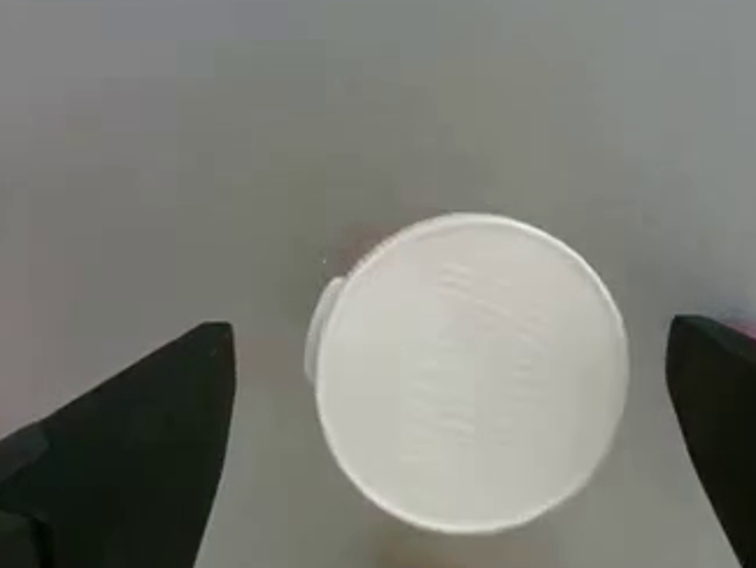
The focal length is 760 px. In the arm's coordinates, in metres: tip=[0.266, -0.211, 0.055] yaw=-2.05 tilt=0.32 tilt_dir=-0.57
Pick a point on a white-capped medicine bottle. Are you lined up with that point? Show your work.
White-capped medicine bottle: pixel (468, 368)
Going straight down, the gripper lands at: (468, 356)
Error right in the picture ≈ 0.000 m
Error up in the picture ≈ -0.001 m
Picture right, in the arm's axes = (cos(yaw), sin(yaw)) = (cos(-2.05), sin(-2.05)) = (-0.461, -0.887)
Picture up, in the arm's axes = (-sin(yaw), cos(yaw)) = (0.887, -0.461)
Move = error right × picture right + error up × picture up = 0.000 × (-0.461, -0.887) + (-0.001) × (0.887, -0.461) = (-0.001, 0.000) m
New position = tip + move = (0.266, -0.211) + (-0.001, 0.000) = (0.265, -0.211) m
Distance to move = √((-0.001)² + 0.000²) = 0.001 m
Lined up (within 0.02 m)? 0.001 < 0.02, so yes
